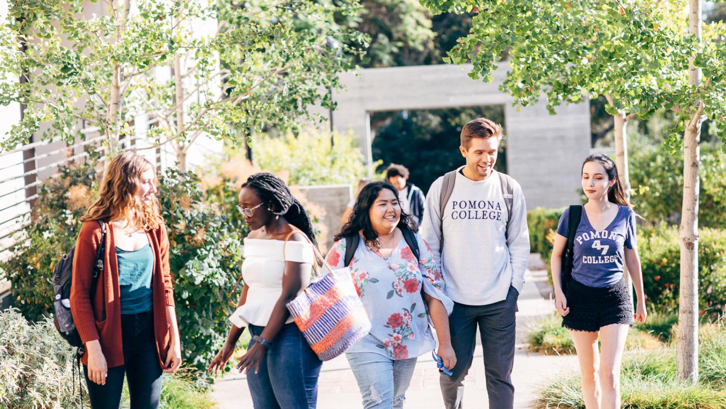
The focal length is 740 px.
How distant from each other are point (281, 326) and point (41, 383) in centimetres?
208

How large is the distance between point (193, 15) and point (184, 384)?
2.88 metres

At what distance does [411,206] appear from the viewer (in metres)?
8.23

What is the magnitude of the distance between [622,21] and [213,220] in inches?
137

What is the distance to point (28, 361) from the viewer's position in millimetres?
4637

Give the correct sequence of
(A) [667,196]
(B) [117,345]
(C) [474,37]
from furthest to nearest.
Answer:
(A) [667,196], (C) [474,37], (B) [117,345]

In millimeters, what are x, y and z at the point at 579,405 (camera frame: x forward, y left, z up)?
(5168, -1512, -1404)

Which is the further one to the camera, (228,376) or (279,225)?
(228,376)

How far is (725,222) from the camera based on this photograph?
1070 cm

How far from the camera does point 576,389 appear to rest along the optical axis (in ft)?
17.4

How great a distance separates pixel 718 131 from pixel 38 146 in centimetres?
680

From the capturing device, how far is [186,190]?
6129 millimetres

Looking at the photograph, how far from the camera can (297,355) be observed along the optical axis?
3.34 m

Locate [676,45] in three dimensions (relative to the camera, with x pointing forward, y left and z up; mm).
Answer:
(4777, -2025, 1028)

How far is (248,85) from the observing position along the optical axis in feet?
19.7

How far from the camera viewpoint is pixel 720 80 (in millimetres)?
4820

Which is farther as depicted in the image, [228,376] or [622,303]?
[228,376]

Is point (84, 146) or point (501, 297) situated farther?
point (84, 146)

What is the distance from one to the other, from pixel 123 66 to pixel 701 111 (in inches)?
159

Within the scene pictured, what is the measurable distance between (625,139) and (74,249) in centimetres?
524

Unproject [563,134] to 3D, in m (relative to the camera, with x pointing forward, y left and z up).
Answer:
(18.50, -5.03, 1.74)

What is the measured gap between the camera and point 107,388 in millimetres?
3512

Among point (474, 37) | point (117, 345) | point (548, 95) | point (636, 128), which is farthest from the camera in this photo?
point (636, 128)
